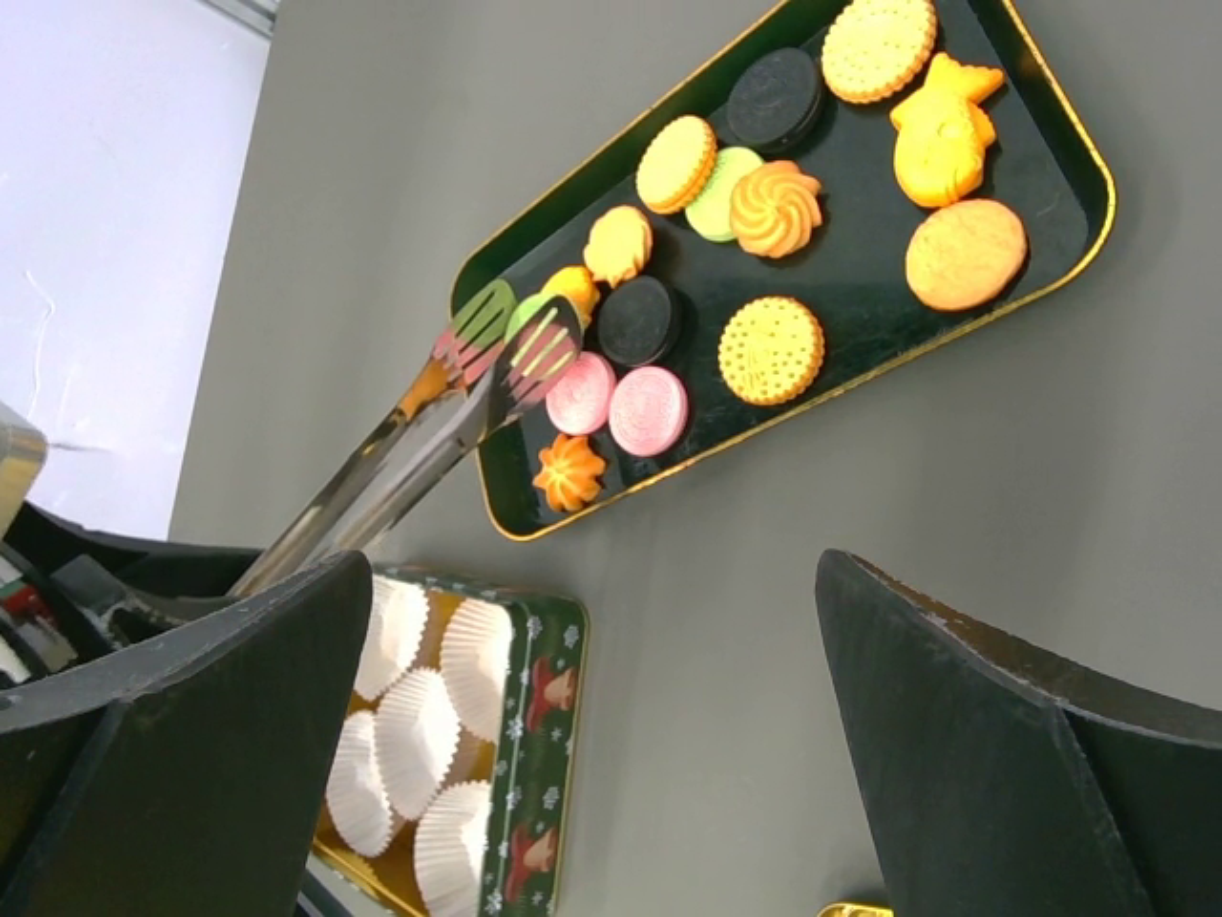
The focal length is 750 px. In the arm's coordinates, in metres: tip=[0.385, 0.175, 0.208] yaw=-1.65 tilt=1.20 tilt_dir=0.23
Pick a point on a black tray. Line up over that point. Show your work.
Black tray: at (1070, 144)
Going straight down, the gripper lands at: (889, 599)
Offset right in the image ≈ 0.083 m
Offset up in the image ≈ 0.157 m
Image right, in the arm's axes = (cos(yaw), sin(yaw)) = (cos(-1.65), sin(-1.65)) = (-0.079, -0.997)
Image up, in the arm's axes = (-sin(yaw), cos(yaw)) = (0.997, -0.079)
Move = offset right * image right + offset up * image up = 0.083 * (-0.079, -0.997) + 0.157 * (0.997, -0.079) = (0.150, -0.095) m
Goal = tip + move = (0.385, 0.175) + (0.150, -0.095) = (0.535, 0.080) m
Length of the move = sqrt(0.150^2 + (-0.095)^2) = 0.178 m
Already lined up (within 0.02 m)? 0.178 >= 0.02, so no
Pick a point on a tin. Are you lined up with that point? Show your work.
Tin: at (556, 767)
Going straight down, the gripper lands at: (889, 599)
Offset right in the image ≈ -0.170 m
Offset up in the image ≈ -0.079 m
Image right, in the arm's axes = (cos(yaw), sin(yaw)) = (cos(-1.65), sin(-1.65)) = (-0.079, -0.997)
Image up, in the arm's axes = (-sin(yaw), cos(yaw)) = (0.997, -0.079)
Move = offset right * image right + offset up * image up = -0.170 * (-0.079, -0.997) + (-0.079) * (0.997, -0.079) = (-0.065, 0.176) m
Goal = tip + move = (0.385, 0.175) + (-0.065, 0.176) = (0.320, 0.351) m
Length of the move = sqrt((-0.065)^2 + 0.176^2) = 0.188 m
Lined up (within 0.02 m)? 0.188 >= 0.02, so no
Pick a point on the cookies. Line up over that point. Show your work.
Cookies: at (774, 348)
Going straight down, the gripper lands at: (889, 599)
Offset right in the image ≈ -0.035 m
Offset up in the image ≈ 0.108 m
Image right, in the arm's axes = (cos(yaw), sin(yaw)) = (cos(-1.65), sin(-1.65)) = (-0.079, -0.997)
Image up, in the arm's axes = (-sin(yaw), cos(yaw)) = (0.997, -0.079)
Move = offset right * image right + offset up * image up = -0.035 * (-0.079, -0.997) + 0.108 * (0.997, -0.079) = (0.110, 0.026) m
Goal = tip + move = (0.385, 0.175) + (0.110, 0.026) = (0.495, 0.201) m
Length of the move = sqrt(0.110^2 + 0.026^2) = 0.113 m
Already lined up (within 0.02 m)? 0.113 >= 0.02, so no
